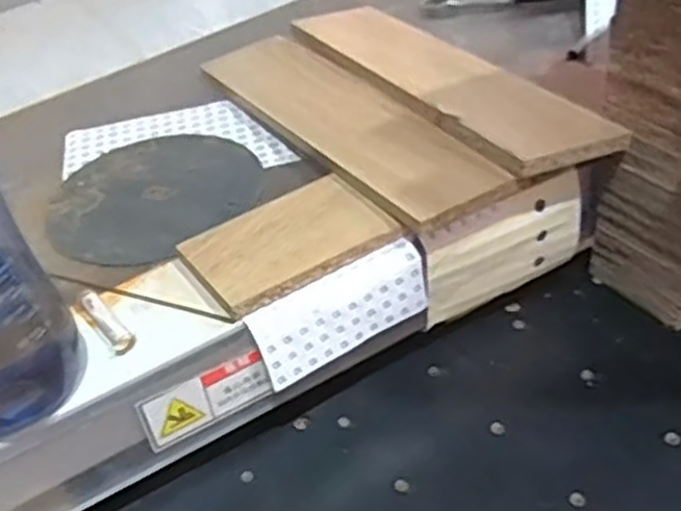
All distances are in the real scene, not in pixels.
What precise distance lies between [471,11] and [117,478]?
58.0 cm

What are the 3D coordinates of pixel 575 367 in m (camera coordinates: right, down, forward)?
(0.172, 0.087, 0.607)

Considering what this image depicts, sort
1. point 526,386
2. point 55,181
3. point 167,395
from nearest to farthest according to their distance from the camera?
point 167,395 < point 526,386 < point 55,181

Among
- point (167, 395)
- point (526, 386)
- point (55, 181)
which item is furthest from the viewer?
point (55, 181)

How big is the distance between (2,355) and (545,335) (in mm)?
404

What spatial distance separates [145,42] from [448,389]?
20.26 inches

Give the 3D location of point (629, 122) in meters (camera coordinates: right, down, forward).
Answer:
(0.198, -0.088, 0.594)

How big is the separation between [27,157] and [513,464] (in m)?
0.515

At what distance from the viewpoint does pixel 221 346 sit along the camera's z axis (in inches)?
20.13

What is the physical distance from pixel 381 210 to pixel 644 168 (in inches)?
7.31

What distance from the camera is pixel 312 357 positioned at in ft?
1.779

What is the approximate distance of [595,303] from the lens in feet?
2.184

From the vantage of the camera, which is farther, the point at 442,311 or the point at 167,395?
the point at 442,311

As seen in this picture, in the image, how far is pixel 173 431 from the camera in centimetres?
51.8

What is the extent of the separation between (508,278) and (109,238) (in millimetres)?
308

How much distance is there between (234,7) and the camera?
0.931 metres

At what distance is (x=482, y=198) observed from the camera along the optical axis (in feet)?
1.834

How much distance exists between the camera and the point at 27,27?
3.165 ft

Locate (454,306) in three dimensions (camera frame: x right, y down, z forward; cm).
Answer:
(8.3, 4.1, 61.0)

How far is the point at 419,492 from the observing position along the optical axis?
0.529m

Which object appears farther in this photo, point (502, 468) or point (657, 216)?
point (657, 216)

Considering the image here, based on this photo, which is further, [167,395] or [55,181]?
[55,181]

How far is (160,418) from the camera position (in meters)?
0.508
